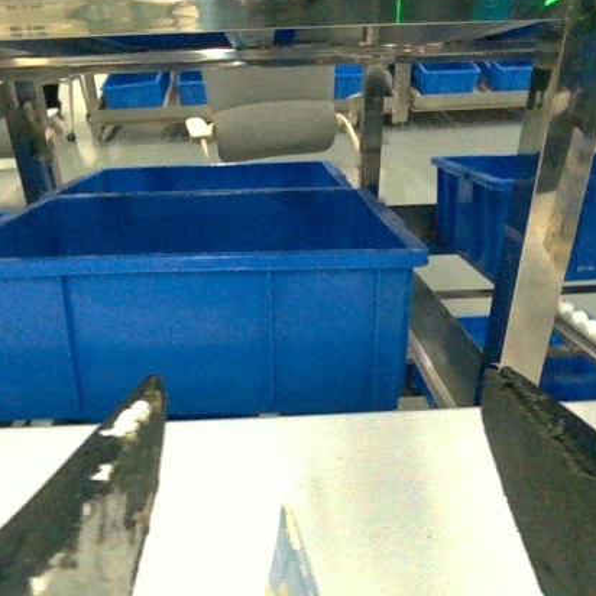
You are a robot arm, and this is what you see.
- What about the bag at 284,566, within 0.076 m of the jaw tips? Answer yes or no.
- No.
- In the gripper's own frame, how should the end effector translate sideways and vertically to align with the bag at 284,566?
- 0.006 m left, then 0.163 m down.
